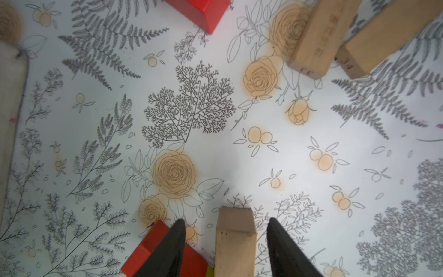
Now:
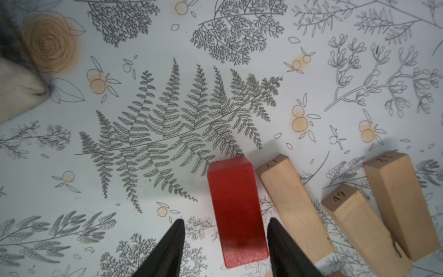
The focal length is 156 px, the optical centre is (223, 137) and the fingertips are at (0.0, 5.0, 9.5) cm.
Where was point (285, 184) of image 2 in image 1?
out of view
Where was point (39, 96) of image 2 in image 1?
[20, 57]
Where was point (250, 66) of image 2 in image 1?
out of view
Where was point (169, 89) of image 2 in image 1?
out of view
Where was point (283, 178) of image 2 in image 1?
out of view
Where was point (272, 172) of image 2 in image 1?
out of view
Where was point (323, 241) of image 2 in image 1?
out of view
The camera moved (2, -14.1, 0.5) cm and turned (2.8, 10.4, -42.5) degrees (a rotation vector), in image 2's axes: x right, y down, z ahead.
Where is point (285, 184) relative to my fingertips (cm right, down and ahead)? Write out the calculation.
Same point in image 1: out of view, so can't triangulate
Depth by eye ≈ 11.1 cm
Right of the camera ≈ 4.4 cm
Down from the camera ≈ 3.1 cm
Offset = (right, down, depth) - fingertips = (4.4, 3.1, 11.1) - (0.0, 5.0, 9.5) = (4.4, -1.9, 1.6) cm
Between the fingers? no
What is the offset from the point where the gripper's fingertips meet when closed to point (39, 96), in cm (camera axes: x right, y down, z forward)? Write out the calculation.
Same point in image 1: (20, 57)
Lens distortion: small
Corrected for the turn = (20, 57) rotated by (-2.8, -10.4, 42.5) degrees = (80, -98)
Disparity in y = -98 - 96 = -194 px
Pixels from centre = -98 - 137 = -235 px
Depth = (focal length × move down - pixels from centre × move ahead) / disparity = (156 × (-14.1) - (-235) × 0.5) / (-194) = (-2199.6 - (-117.5)) / (-194) = -2082.1 / (-194) = 10.7 cm
Right of the camera = (x - centre x) × depth / focal length = (39 - 223) × 10.7 / 156 = -12.6 cm
Down from the camera = (y - centre y) × depth / focal length = (96 - 137) × 10.7 / 156 = -2.8 cm
Offset = (right, down, depth) - fingertips = (-12.6, -2.8, 10.7) - (0.0, 5.0, 9.5) = (-12.6, -7.8, 1.2) cm
Between the fingers? no
